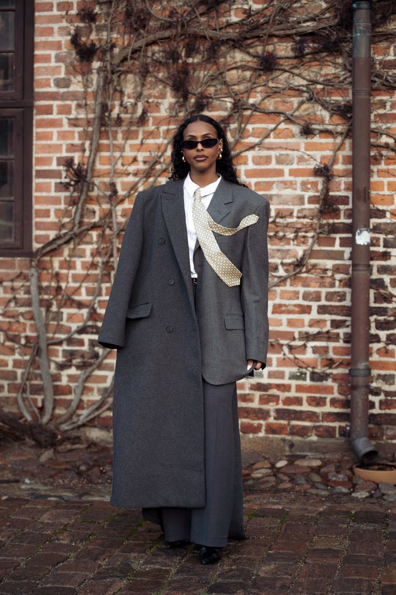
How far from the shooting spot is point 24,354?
539 cm

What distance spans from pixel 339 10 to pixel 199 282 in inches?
89.7

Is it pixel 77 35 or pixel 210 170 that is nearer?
pixel 210 170

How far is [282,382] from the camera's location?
5031mm

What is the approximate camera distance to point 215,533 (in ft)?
11.3

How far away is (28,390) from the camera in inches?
212

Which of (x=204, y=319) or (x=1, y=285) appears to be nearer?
(x=204, y=319)

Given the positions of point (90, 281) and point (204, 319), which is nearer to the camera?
point (204, 319)

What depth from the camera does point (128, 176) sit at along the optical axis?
17.0ft

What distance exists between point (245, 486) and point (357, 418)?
0.79 m

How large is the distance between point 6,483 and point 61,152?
82.8 inches

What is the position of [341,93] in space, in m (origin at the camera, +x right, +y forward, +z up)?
(0.87, 4.91, 1.24)

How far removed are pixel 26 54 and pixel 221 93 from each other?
134 cm

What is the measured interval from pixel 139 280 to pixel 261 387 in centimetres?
168

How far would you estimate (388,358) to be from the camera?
4.92 metres

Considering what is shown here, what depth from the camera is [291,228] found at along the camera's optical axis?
16.4 feet

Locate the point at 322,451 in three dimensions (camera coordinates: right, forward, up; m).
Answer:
(0.77, 5.00, -0.95)

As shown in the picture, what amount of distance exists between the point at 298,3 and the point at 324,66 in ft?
1.38

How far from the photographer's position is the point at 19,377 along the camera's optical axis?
17.7 ft

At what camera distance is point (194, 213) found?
3570mm

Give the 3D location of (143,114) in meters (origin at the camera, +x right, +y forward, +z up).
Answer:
(-0.34, 5.12, 1.16)
